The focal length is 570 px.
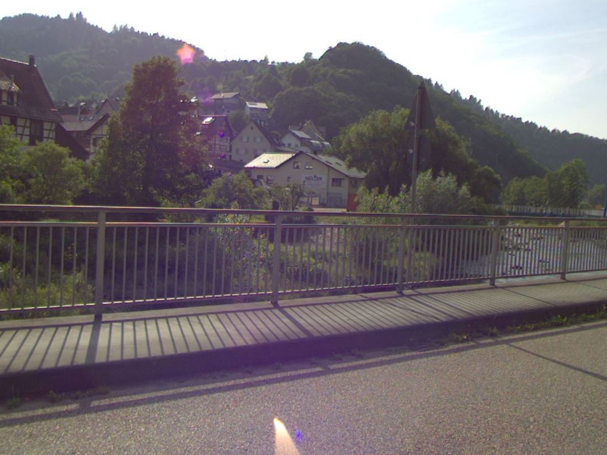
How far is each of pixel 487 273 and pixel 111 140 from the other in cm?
3260

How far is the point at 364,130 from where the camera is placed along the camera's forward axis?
253 ft

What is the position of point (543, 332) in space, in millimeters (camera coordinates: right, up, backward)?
(3114, -1315, -7889)

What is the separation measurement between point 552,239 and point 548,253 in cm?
29

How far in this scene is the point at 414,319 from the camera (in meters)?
7.20

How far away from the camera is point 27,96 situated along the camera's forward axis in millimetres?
54011

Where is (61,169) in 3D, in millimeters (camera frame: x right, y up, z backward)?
(-15883, 3636, -35506)

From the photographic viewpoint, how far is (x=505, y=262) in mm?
10903

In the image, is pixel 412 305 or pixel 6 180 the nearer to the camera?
pixel 412 305

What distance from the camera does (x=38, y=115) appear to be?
174 ft

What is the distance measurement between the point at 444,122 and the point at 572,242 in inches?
2611

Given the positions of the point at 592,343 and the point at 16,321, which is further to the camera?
the point at 16,321

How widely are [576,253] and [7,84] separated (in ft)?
174

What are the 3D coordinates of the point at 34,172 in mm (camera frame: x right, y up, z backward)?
(-17762, 3496, -35541)

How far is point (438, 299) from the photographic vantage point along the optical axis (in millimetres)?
8517

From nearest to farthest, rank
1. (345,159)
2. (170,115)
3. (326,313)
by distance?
(326,313) < (170,115) < (345,159)

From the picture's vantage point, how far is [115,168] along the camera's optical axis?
39087 millimetres

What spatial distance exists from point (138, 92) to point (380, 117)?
46924mm

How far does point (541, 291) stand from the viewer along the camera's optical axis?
9.94 m

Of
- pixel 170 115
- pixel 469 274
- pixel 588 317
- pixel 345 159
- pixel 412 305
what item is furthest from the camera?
pixel 345 159

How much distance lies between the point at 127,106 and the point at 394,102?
163 ft

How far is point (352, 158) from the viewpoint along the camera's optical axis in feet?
262

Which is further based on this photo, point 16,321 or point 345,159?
point 345,159
